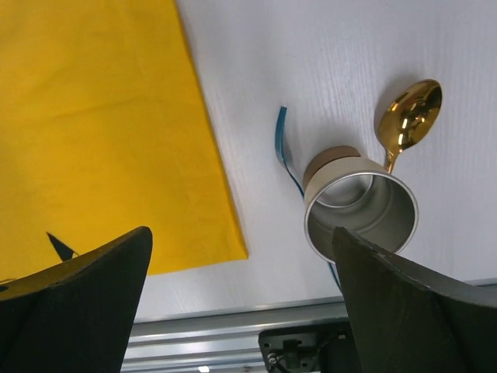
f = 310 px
**From the camera's view, if a tape measure were pulled out from the metal cup to reach the gripper, which way would it extend, left or right?
A. left
B. right**
A. left

**After a vertical cut through the gripper's center, which piece, right or left, should I keep to get rid of the metal cup?
A. left
B. right**
A. left

